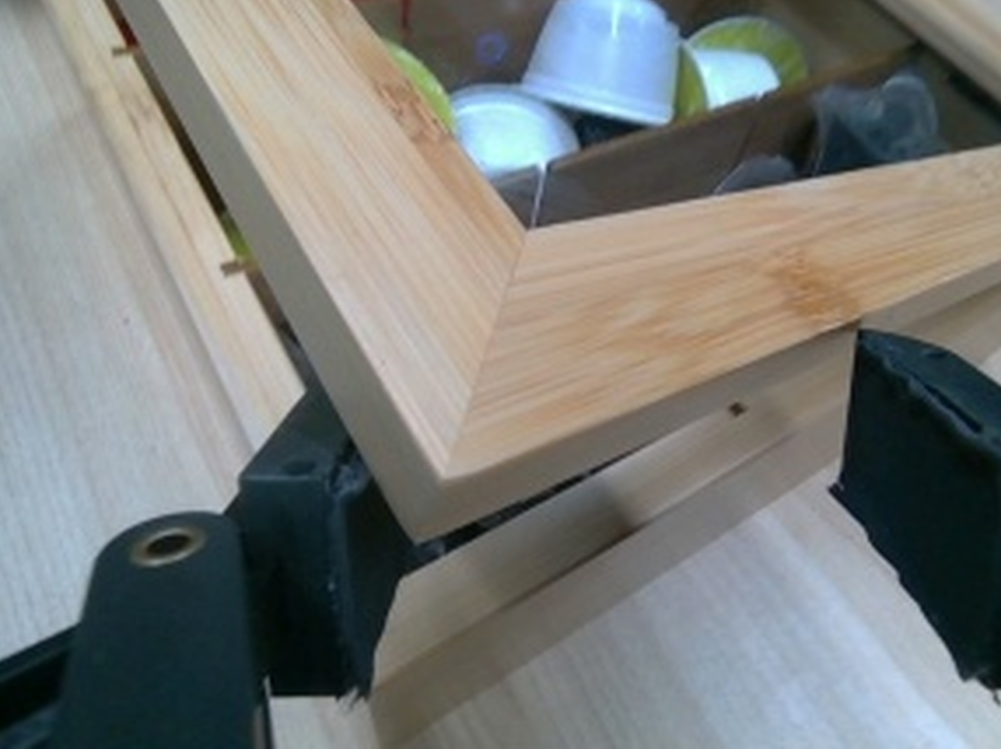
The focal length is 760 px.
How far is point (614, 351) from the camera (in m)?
0.080
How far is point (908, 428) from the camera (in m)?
0.083
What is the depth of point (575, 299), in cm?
8.3
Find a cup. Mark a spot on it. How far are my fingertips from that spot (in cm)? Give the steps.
Where the fingertips would meet: pixel (629, 373), depth ≈ 11.2 cm
Cup: pixel (603, 61), depth ≈ 21.1 cm
Ahead = object depth − fingertip depth = 21.1 − 11.2 = 9.9 cm
Right of the fingertips ≈ 0.1 cm
Down from the fingertips ≈ -8.1 cm
Straight-line distance = √(ahead² + right² + down²) = √(9.9² + 0.1² + (-8.1)²) = 12.8 cm
